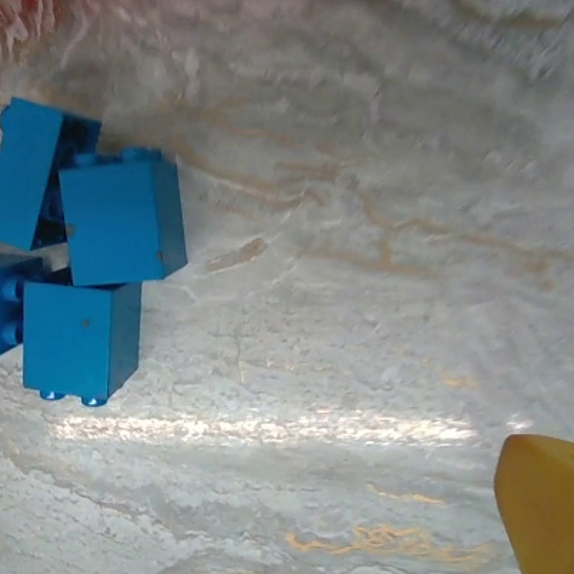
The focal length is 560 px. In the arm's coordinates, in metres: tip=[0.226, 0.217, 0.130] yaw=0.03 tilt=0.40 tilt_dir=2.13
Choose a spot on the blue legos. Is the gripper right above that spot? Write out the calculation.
Blue legos: at (116, 226)
Going straight down, the gripper lands at: (295, 323)
Offset right in the picture ≈ -0.054 m
Offset up in the picture ≈ 0.038 m
Picture right, in the arm's axes = (cos(yaw), sin(yaw)) = (cos(0.03), sin(0.03)) = (1.000, 0.030)
Picture up, in the arm's axes = (-sin(yaw), cos(yaw)) = (-0.030, 1.000)
Move = offset right × picture right + offset up × picture up = -0.054 × (1.000, 0.030) + 0.038 × (-0.030, 1.000) = (-0.055, 0.036) m
New position = tip + move = (0.226, 0.217) + (-0.055, 0.036) = (0.171, 0.253) m
Distance to move = √((-0.055)² + 0.036²) = 0.066 m
Lined up (within 0.02 m)? 0.066 ≥ 0.02, so no
